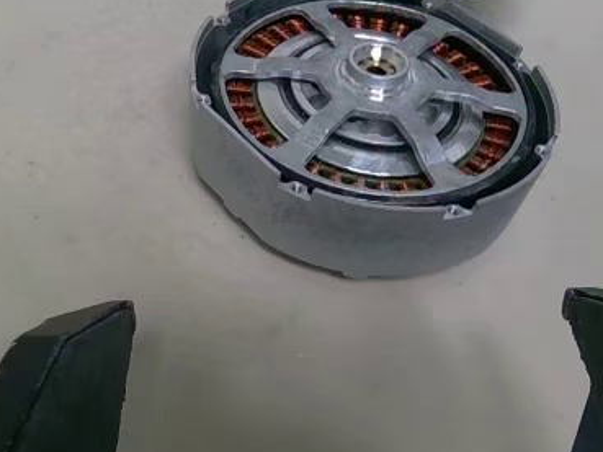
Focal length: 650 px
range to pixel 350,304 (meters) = 0.152
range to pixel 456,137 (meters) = 0.158
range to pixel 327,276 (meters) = 0.156
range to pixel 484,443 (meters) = 0.136
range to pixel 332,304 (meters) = 0.152
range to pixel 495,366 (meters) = 0.148
